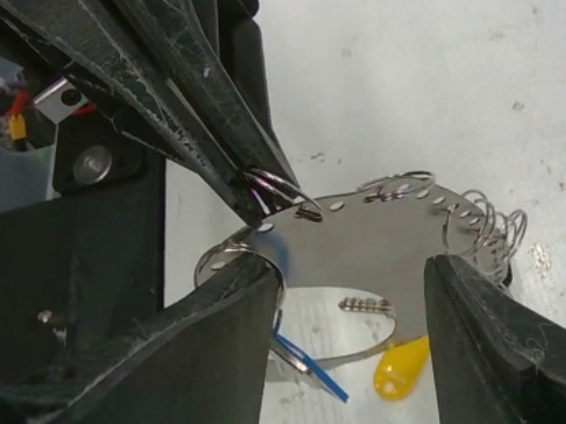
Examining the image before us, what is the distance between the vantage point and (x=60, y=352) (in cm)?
38.9

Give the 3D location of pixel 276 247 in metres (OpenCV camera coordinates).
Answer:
(-0.001, 0.009, 0.148)

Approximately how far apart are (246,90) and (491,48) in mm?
265

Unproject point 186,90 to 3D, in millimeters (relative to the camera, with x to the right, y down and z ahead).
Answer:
(-21, -27, 137)

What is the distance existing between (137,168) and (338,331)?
0.187 m

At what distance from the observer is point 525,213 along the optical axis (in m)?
0.323

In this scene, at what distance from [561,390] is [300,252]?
9.5 centimetres

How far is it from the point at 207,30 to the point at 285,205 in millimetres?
50

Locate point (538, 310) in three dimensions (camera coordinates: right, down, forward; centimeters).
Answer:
(13.5, 5.2, 30.0)

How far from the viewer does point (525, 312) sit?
0.099 metres

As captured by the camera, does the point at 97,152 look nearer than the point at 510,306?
No

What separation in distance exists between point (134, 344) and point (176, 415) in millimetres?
21

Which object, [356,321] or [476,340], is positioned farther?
[356,321]

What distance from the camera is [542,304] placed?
300mm

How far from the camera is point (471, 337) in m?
0.094

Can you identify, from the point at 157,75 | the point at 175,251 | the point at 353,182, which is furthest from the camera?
the point at 175,251

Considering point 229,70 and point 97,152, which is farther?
point 97,152

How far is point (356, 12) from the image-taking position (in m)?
0.426

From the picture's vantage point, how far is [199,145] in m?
0.135

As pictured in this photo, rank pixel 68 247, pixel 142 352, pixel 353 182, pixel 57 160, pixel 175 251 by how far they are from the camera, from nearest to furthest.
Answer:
pixel 142 352 < pixel 353 182 < pixel 175 251 < pixel 68 247 < pixel 57 160

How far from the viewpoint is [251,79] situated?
17.2cm

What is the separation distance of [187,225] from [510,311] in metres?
0.318

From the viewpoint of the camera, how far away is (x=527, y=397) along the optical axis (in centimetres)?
6.5
